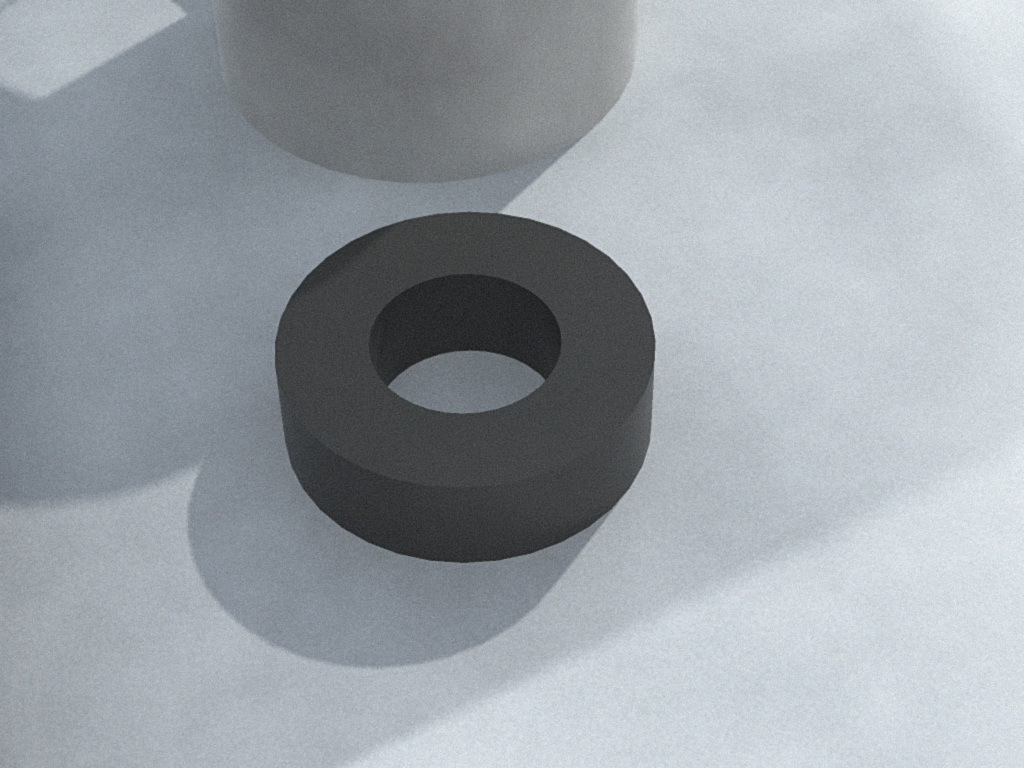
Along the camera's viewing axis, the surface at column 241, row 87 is 0.431 m out.
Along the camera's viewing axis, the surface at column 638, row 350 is 0.367 m out.
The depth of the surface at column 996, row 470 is 0.373 m.
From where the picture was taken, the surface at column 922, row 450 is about 0.376 m away.
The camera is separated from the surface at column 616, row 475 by 0.363 m.
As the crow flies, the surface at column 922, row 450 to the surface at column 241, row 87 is 0.150 m.
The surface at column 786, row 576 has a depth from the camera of 0.358 m.
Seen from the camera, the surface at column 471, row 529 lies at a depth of 0.355 m.
